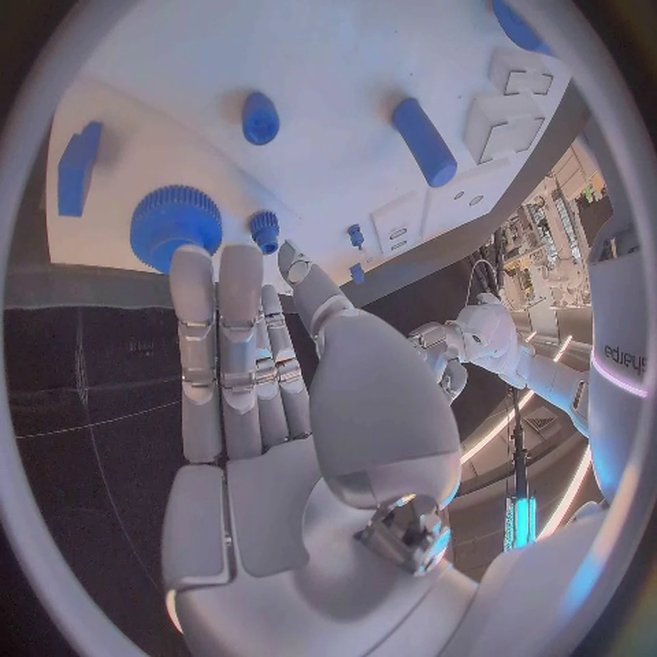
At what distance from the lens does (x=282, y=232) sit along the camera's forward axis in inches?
5.96

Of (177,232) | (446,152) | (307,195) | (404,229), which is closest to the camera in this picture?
(446,152)

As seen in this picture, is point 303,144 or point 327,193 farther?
point 327,193

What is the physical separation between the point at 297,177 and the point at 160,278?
0.142m

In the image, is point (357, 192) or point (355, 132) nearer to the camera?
point (355, 132)

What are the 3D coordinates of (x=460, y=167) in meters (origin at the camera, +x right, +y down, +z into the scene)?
(0.135, -0.126, 0.124)

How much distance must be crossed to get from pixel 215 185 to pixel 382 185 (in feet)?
0.412

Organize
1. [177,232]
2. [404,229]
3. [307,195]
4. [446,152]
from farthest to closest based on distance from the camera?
1. [404,229]
2. [307,195]
3. [177,232]
4. [446,152]

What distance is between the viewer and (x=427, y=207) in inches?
6.92

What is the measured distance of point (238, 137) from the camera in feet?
0.192

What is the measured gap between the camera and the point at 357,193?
0.135 m

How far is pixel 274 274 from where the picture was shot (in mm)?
213

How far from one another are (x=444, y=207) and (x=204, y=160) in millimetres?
243

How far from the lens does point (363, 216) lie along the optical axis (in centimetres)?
17.3

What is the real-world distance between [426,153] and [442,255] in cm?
46.8

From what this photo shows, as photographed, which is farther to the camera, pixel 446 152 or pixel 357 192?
pixel 357 192

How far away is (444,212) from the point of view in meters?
0.193

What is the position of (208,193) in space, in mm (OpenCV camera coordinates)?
(-67, -63, 85)

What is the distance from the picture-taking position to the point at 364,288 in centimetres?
47.2

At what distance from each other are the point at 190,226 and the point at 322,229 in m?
0.118

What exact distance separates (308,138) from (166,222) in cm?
8.5

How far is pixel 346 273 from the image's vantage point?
31.6 centimetres

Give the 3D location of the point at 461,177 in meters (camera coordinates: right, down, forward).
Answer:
(0.144, -0.125, 0.134)
